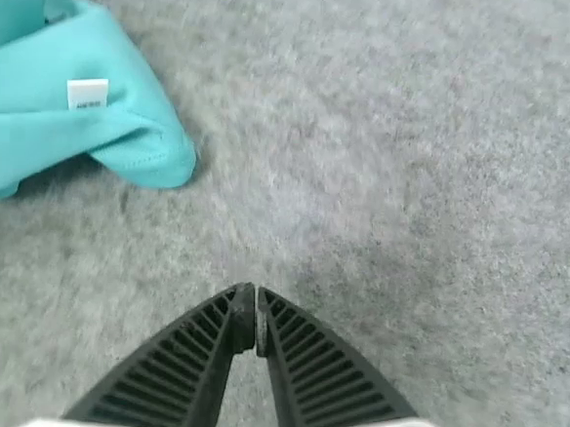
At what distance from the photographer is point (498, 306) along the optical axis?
0.229 m

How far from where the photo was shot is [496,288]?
232 mm

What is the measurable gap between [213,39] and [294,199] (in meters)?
0.099

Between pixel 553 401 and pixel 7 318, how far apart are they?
10.08 inches

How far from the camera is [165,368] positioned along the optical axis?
9.2cm

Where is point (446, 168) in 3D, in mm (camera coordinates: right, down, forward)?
(91, -25, 248)

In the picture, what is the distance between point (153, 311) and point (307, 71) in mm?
152

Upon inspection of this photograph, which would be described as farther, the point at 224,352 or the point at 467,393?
the point at 467,393

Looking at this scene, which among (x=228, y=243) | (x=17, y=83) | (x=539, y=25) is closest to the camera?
(x=17, y=83)

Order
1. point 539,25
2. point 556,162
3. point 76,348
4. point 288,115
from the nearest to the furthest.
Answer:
point 76,348
point 288,115
point 556,162
point 539,25

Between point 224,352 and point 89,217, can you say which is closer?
point 224,352

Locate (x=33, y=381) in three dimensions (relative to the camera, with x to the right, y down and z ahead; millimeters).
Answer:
(-98, 66, 172)

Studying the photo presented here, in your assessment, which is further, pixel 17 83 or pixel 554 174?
pixel 554 174

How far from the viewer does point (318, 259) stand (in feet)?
0.702

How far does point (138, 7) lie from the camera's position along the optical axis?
0.236m

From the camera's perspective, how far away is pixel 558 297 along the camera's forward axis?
9.40 inches

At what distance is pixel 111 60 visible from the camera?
0.561 feet

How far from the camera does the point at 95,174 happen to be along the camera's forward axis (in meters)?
0.202

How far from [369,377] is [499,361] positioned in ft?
0.532

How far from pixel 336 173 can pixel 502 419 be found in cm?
14.5

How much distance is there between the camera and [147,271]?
0.194 meters

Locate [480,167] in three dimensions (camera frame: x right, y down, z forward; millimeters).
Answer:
(112, -27, 254)

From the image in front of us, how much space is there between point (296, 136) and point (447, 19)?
0.140 m
